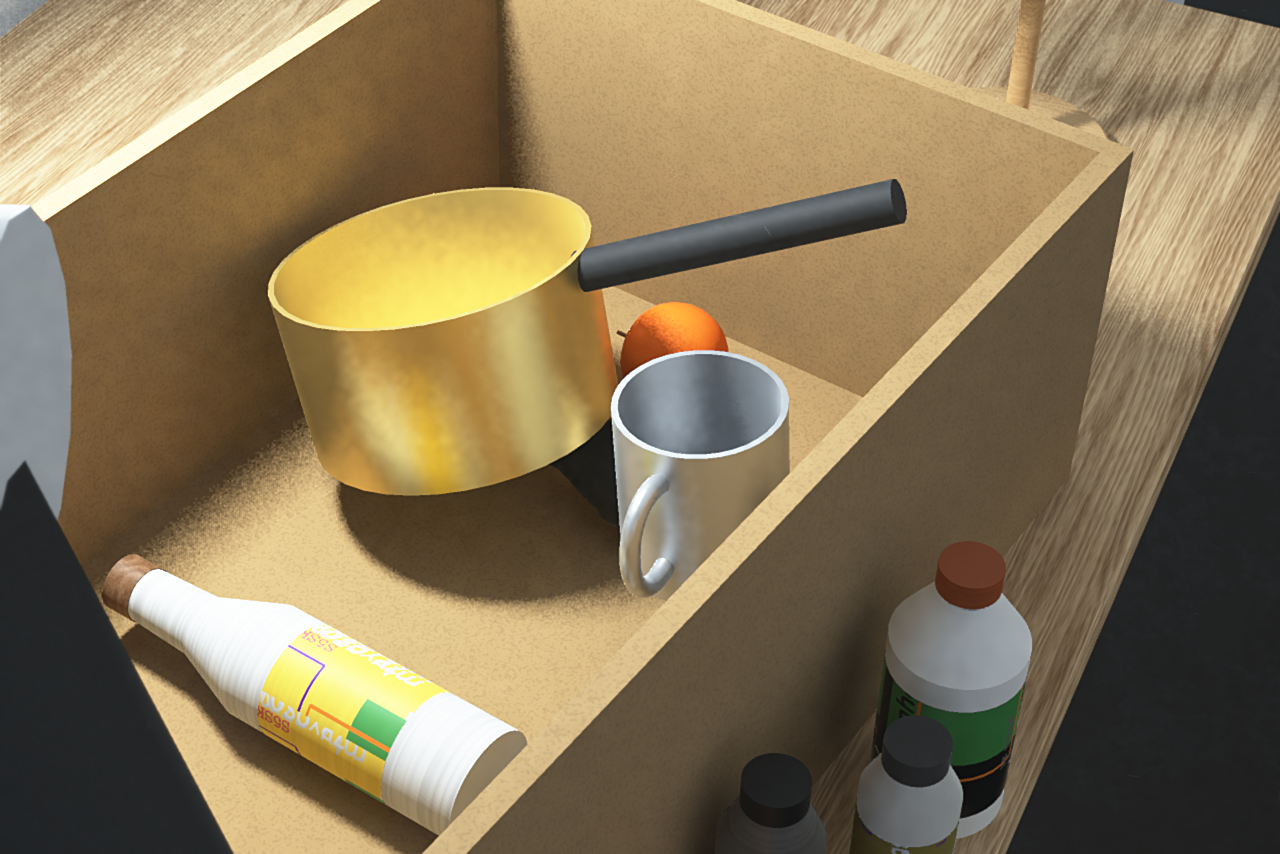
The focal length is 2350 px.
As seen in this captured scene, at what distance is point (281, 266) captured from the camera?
123.6cm

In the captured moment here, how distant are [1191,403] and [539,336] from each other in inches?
16.62

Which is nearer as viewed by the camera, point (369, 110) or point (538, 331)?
point (538, 331)

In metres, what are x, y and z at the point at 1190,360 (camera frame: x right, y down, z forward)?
(0.326, -0.039, 1.393)

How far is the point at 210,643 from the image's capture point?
1132 mm

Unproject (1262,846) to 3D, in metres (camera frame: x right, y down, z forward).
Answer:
(0.516, 0.348, 1.952)

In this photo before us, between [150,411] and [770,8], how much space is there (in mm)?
640

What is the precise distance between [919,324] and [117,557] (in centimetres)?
45.1

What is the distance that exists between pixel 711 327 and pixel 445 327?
21.7cm

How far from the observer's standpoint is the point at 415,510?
1.274 m

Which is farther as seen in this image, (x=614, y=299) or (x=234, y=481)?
(x=614, y=299)

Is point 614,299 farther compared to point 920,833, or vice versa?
point 614,299

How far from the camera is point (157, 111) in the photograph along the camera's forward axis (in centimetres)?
156.2

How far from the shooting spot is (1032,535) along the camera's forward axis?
127.6cm

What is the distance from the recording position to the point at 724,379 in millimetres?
1154

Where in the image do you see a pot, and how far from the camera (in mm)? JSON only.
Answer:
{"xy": [501, 355], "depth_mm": 1157}

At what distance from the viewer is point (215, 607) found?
1.146m

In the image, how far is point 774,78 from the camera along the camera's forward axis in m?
1.262
